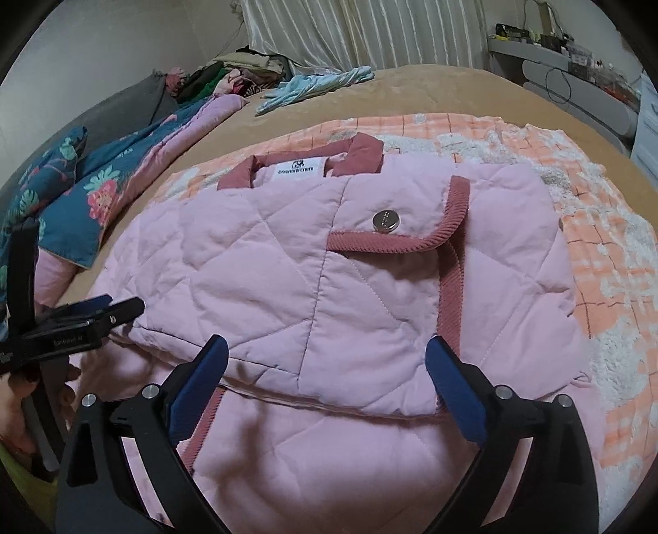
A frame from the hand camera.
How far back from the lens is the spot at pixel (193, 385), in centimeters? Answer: 7.4
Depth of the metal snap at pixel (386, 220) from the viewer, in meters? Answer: 0.129
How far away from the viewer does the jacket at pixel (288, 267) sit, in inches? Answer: 5.5
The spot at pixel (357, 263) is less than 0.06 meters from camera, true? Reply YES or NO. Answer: NO.
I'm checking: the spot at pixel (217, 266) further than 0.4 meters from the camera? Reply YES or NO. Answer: NO.
